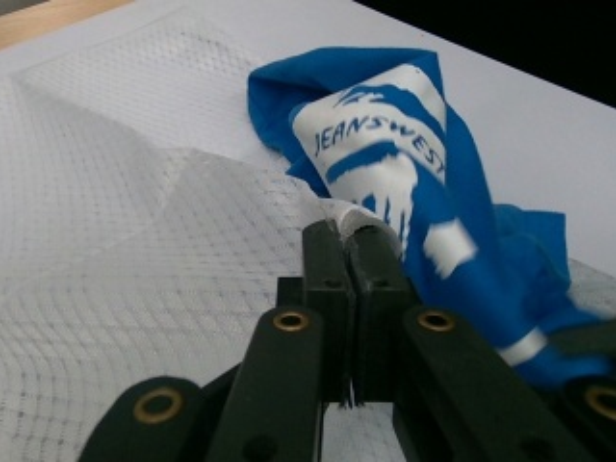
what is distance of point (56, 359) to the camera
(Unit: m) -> Around 0.169 m.
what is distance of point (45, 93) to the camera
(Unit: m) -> Around 0.274 m.
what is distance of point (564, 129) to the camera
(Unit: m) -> Around 0.294 m.
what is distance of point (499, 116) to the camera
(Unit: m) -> Around 0.298 m.
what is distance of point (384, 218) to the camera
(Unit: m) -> Around 0.109 m.
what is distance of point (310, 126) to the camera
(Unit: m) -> Around 0.143 m.
